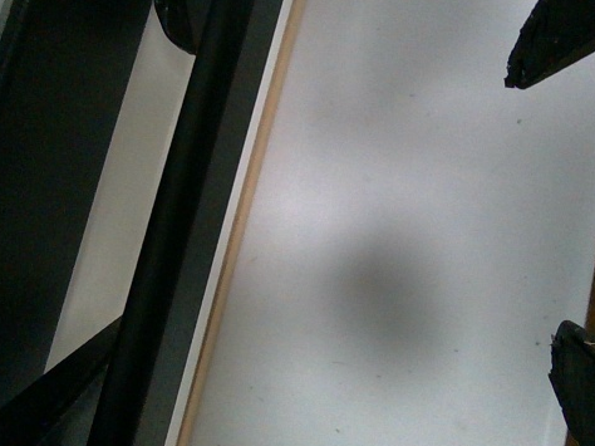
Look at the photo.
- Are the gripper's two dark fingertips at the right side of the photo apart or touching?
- Apart.
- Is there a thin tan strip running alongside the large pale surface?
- Yes, there is.
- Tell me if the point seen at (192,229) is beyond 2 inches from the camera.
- Yes
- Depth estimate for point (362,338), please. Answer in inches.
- Estimated at 8.9 inches.
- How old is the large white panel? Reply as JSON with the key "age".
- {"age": "can't tell from the photo"}
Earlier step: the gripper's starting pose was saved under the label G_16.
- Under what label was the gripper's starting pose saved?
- The gripper's starting pose was saved under the label G_16.
